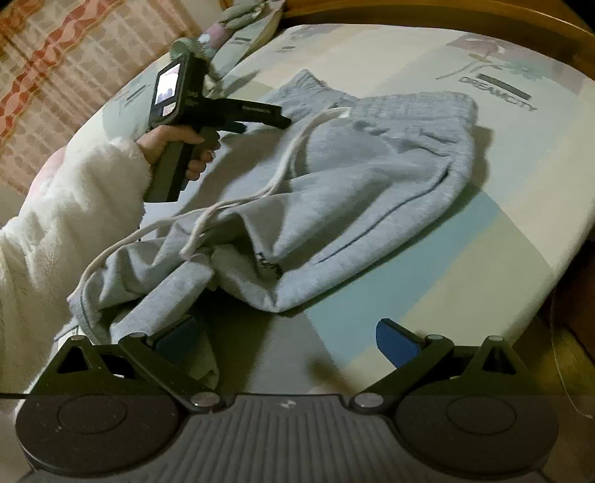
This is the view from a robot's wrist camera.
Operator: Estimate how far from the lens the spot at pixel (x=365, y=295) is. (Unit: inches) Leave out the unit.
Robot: 7.6
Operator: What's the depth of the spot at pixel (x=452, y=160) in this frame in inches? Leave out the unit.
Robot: 6.9
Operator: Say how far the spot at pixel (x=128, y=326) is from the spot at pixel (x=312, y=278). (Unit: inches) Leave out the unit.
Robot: 5.6
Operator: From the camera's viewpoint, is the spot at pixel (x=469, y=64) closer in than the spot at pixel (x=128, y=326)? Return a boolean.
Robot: False
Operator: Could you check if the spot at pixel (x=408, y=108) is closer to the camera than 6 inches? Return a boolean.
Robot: False
